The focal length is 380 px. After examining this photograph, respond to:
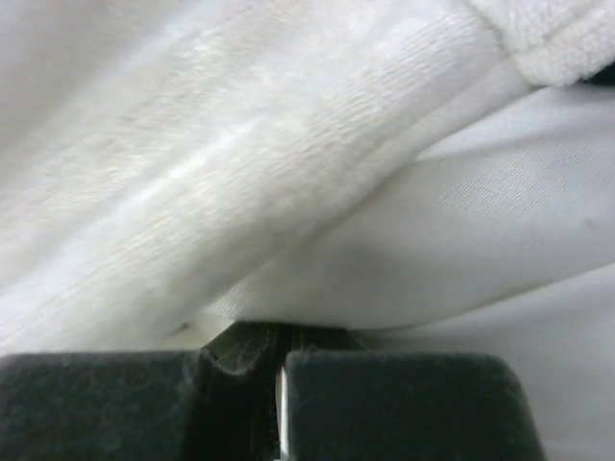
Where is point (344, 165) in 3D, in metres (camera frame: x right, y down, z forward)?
(0.008, -0.016, 0.089)

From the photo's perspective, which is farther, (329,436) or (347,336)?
(347,336)

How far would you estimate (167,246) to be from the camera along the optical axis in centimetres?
9.5

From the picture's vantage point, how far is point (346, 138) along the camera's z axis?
0.284 feet

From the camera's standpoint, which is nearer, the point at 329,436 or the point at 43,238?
the point at 329,436

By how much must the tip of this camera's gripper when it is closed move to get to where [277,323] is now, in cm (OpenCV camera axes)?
(-0.2, 0.3, -5.6)

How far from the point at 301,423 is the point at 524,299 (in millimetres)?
86

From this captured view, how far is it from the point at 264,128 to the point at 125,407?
73 mm

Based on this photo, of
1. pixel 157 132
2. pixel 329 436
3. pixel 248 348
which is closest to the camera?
pixel 329 436

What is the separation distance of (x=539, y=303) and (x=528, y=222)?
2.3cm

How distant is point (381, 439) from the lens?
0.095 feet

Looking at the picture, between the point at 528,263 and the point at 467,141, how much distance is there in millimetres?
33

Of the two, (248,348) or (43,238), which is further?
(43,238)

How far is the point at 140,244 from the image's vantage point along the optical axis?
96mm

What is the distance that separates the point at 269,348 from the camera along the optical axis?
0.255 ft

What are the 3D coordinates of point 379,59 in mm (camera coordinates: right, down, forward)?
(16, -40, 86)

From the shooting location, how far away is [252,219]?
9.1 cm

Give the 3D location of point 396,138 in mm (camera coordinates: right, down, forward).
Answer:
(20, -22, 89)

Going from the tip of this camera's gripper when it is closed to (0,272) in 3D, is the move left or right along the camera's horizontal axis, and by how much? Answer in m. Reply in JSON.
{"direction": "left", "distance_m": 0.084}

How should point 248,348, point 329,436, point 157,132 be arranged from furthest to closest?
point 157,132 → point 248,348 → point 329,436

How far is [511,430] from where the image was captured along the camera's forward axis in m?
0.029

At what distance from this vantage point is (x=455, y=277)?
92 millimetres

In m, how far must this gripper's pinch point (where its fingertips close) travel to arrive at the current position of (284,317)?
0.055

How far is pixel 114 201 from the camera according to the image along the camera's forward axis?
0.335ft
